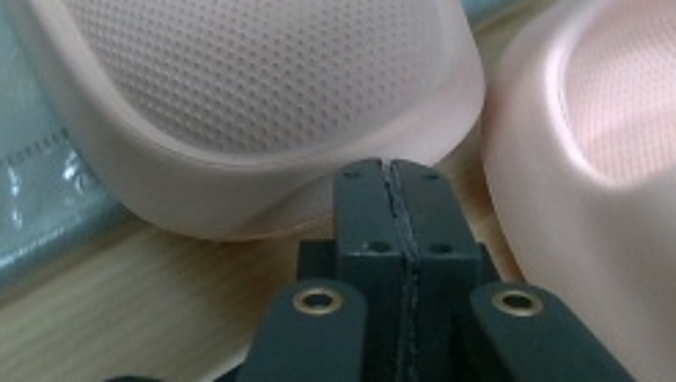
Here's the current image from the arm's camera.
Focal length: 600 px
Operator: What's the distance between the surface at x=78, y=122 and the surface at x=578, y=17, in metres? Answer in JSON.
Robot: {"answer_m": 0.103}
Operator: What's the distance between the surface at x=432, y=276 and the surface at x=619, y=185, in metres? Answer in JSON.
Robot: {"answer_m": 0.045}
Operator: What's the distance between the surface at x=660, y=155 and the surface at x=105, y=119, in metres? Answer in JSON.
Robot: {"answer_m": 0.113}
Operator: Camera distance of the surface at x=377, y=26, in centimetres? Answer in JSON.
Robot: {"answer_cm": 12.5}
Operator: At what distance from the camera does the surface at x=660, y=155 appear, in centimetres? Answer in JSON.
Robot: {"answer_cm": 12.5}
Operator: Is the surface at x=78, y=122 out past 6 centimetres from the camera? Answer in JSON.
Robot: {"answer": true}
